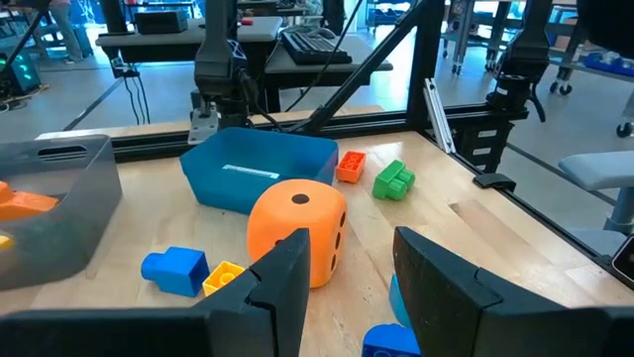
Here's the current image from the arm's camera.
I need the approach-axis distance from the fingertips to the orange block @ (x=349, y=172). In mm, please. 357
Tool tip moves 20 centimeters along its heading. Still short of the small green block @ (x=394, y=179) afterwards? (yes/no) yes
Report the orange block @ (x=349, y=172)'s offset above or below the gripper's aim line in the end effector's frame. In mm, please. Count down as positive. 94
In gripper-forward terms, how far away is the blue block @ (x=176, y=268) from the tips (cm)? 15.2
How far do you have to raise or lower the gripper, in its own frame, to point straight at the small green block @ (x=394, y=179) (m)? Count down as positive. 0.092
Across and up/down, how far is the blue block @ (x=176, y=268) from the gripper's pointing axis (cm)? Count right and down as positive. (-14.2, 12.0)
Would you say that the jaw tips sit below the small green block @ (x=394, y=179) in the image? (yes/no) yes
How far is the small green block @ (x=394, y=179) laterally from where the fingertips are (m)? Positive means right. 0.091
